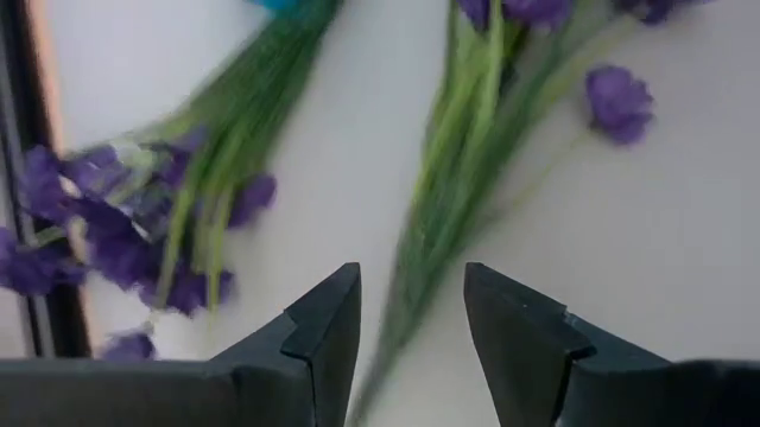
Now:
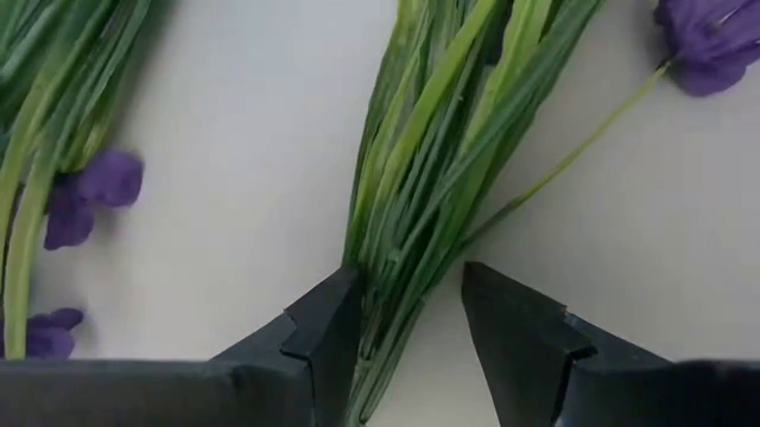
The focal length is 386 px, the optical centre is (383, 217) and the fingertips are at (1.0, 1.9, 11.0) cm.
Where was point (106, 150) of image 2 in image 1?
[258, 173]
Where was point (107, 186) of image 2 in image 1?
[256, 196]
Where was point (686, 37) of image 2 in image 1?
[600, 111]
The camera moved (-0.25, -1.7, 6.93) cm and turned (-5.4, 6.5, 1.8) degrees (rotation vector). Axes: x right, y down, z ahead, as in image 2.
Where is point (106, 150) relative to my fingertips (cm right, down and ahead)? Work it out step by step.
In image 1: (258, 173)
Lens distortion: small
With the camera's turn undone = (258, 173) rotated by (5.4, -6.5, -1.8) degrees = (203, 138)
Disparity in x = 203 - 106 = 97 px
Pixels from centre = 203 - 383 = -180 px
Depth = (focal length * move right - pixels from centre * move ahead) / disparity = (386 * (-0.25) - (-180) * 6.93) / 97 = (-96.5 - (-1247.4)) / 97 = 1150.9 / 97 = 11.9 cm
Right of the camera ~ -8.7 cm
Down from the camera ~ -2.1 cm
Offset = (right, down, depth) - fingertips = (-8.7, -2.1, 11.9) - (1.0, 1.9, 11.0) = (-9.7, -4.0, 0.9) cm
Between the fingers? no
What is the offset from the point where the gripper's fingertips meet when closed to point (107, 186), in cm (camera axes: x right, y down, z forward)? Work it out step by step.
In image 1: (256, 196)
Lens distortion: small
With the camera's turn undone = (256, 196) rotated by (5.4, -6.5, -1.8) degrees = (203, 162)
Disparity in x = 203 - 107 = 96 px
Pixels from centre = 203 - 383 = -180 px
Depth = (focal length * move right - pixels from centre * move ahead) / disparity = (386 * (-0.25) - (-180) * 6.93) / 96 = (-96.5 - (-1247.4)) / 96 = 1150.9 / 96 = 12.0 cm
Right of the camera = (x - centre x) * depth / focal length = (107 - 383) * 12.0 / 386 = -8.6 cm
Down from the camera = (y - centre y) * depth / focal length = (186 - 217) * 12.0 / 386 = -1.0 cm
Offset = (right, down, depth) - fingertips = (-8.6, -1.0, 12.0) - (1.0, 1.9, 11.0) = (-9.6, -2.9, 1.0) cm
Between the fingers? no
